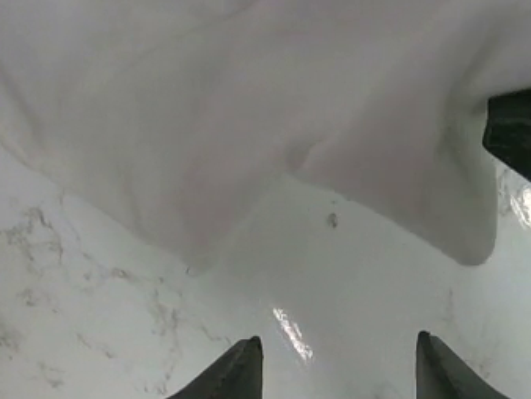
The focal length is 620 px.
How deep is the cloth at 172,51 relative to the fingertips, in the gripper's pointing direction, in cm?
Estimated 10.3 centimeters.
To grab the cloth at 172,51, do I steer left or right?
I'm going with left.
